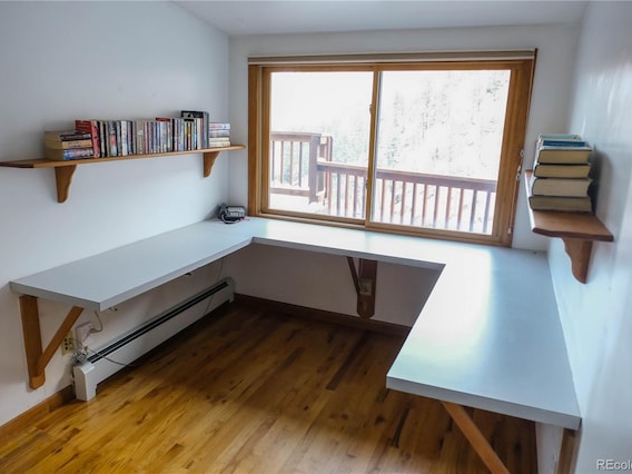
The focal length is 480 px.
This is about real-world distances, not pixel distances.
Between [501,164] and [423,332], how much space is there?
151 centimetres

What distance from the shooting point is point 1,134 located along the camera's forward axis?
196cm

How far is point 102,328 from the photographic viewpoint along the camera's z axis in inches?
102

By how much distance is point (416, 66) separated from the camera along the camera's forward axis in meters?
2.93

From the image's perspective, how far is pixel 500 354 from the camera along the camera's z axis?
163cm

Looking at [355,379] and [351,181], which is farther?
[351,181]

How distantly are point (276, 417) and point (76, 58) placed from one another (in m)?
1.99

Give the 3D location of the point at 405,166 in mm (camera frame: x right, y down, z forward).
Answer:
(590, -465, 3143)

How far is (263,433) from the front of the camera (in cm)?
229

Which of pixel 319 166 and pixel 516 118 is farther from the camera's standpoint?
pixel 319 166

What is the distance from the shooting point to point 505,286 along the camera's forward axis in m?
2.27

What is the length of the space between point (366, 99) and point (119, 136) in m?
1.56

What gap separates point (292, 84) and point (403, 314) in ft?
5.83

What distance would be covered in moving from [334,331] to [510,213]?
1.42 meters

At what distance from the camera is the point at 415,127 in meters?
3.04

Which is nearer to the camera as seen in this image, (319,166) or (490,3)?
(490,3)

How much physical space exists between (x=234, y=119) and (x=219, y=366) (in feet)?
5.68

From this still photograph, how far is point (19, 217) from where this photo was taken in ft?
6.81

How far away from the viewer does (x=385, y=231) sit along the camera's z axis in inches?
126

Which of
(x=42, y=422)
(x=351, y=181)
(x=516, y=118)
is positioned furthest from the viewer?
(x=351, y=181)

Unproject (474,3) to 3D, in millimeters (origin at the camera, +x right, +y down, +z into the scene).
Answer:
(804, -1183, 2424)

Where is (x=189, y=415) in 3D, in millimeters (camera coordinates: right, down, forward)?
(-636, 899, 2394)

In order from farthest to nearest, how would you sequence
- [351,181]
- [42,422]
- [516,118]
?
[351,181] → [516,118] → [42,422]
